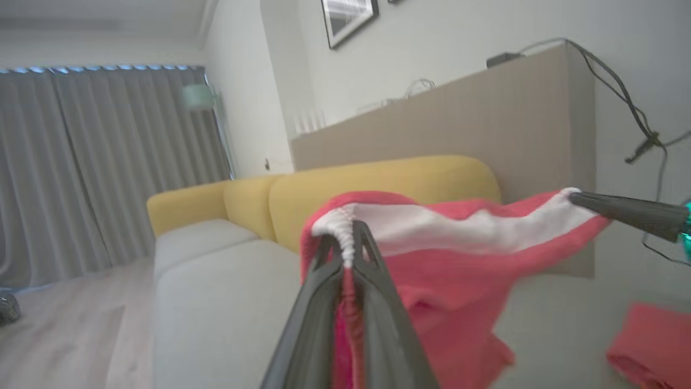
In the comparison between the spot at 268,87 and the spot at 233,251, the closer to the camera is the spot at 233,251.
The spot at 193,32 appears at a camera distance of 3.02 m.
Comparing how far the spot at 232,253 and the spot at 158,323 are from the camera, the nearer is the spot at 158,323.
The camera sees the spot at 95,373 at a depth of 1.04 m.
The distance from the camera to the spot at 368,125 is 1.17 m.
From the spot at 95,373 to the spot at 233,251 it is 0.74 m.
